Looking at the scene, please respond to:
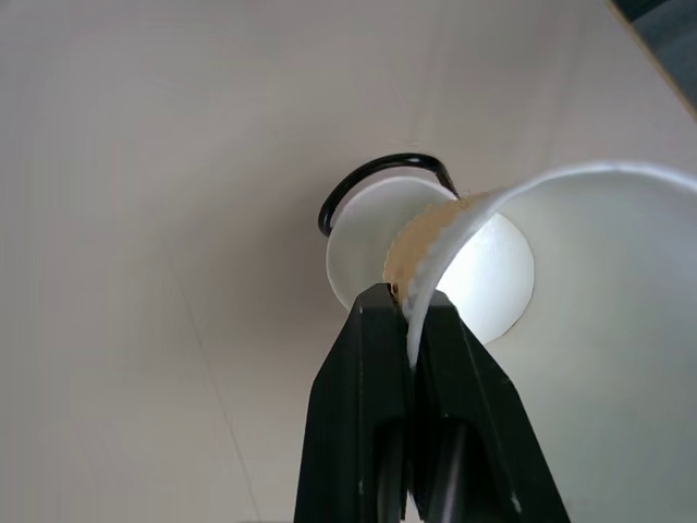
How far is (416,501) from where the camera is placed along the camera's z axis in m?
0.068

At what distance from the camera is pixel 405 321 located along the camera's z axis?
0.073 metres

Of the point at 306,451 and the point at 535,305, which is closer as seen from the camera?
the point at 306,451

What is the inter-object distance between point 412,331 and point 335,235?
0.467 feet

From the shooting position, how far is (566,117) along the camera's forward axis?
0.917 feet

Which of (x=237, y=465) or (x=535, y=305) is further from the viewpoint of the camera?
(x=237, y=465)

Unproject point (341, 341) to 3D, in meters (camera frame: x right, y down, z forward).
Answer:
(-0.001, 0.013, 0.070)

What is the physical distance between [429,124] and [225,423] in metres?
0.290

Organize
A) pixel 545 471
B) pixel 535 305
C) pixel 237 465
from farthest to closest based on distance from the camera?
pixel 237 465, pixel 535 305, pixel 545 471

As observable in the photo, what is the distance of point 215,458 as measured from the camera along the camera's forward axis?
0.360 m

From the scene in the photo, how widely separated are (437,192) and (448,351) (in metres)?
0.138

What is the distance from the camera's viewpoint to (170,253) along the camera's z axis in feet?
1.261

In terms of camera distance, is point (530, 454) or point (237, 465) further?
point (237, 465)

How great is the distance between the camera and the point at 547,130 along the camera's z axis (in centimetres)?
28.3

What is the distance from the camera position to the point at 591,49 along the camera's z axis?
27.6 cm

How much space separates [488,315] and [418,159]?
8.3 centimetres

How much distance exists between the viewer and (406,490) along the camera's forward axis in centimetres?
6.5

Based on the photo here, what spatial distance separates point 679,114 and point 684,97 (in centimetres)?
1.1

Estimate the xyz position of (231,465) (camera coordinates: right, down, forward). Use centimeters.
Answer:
(-9.8, 16.9, 35.4)

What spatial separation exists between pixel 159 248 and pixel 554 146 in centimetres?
33.4

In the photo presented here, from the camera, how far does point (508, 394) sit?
0.062 m

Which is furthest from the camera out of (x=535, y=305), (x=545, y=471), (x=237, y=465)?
(x=237, y=465)

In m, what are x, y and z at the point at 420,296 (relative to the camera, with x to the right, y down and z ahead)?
(0.012, 0.006, 0.072)
